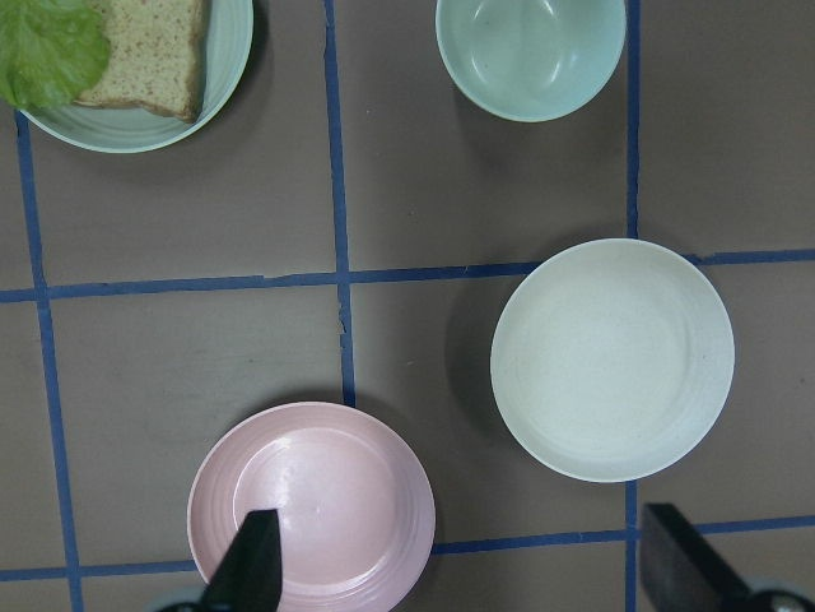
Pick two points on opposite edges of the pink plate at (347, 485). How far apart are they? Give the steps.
Actual size ≈ 20.6 cm
Opposite edges: (189, 507), (433, 507)
Size in pixels = 433 − 189 = 244 px
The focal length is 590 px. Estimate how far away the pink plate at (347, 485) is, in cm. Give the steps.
Depth = focal length × actual size / size in pixels = 590 × 20.6 / 244 = 49.8 cm
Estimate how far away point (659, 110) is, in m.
0.49
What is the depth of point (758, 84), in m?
0.49
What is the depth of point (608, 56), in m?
0.43
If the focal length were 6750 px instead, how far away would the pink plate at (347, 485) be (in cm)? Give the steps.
Depth = focal length × actual size / size in pixels = 6750 × 20.6 / 244 = 569.9 cm
